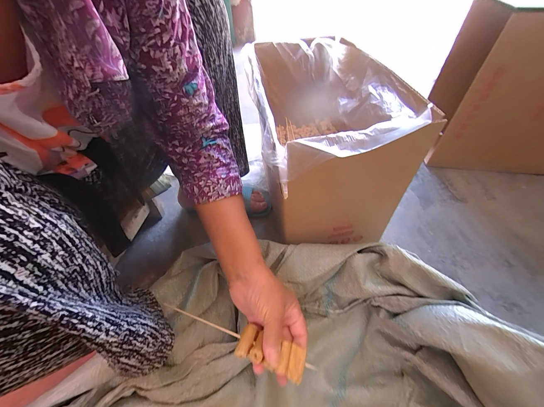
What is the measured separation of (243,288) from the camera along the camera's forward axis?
295mm

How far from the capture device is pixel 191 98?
0.273m

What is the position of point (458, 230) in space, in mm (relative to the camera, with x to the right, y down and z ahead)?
(451, 65, 561)

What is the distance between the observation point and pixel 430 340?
292 mm

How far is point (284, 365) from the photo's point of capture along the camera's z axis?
0.922 feet

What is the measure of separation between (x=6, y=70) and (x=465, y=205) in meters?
0.838

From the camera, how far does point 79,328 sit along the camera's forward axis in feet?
0.565

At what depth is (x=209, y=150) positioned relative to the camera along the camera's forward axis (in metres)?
0.312

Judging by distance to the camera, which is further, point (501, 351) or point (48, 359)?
point (501, 351)

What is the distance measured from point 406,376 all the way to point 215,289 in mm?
335

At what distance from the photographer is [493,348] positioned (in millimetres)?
253

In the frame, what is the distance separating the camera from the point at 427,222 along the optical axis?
576mm

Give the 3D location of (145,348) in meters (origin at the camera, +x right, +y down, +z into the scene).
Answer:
(-0.141, 0.163, 0.260)

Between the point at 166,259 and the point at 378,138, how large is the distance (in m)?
0.514

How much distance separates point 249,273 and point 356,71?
1.432ft

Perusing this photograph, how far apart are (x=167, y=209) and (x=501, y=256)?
81.1 centimetres

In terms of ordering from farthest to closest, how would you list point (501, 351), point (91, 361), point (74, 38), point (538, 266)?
point (538, 266)
point (91, 361)
point (501, 351)
point (74, 38)

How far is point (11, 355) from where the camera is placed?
0.149 metres

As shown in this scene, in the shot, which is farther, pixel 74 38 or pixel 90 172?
pixel 90 172

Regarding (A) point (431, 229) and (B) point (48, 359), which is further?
(A) point (431, 229)

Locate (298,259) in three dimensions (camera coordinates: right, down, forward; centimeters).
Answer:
(4.2, 8.7, 36.0)

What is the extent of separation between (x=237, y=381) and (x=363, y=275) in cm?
25.1

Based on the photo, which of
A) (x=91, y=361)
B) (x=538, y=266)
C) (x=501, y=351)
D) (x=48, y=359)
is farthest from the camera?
(x=538, y=266)
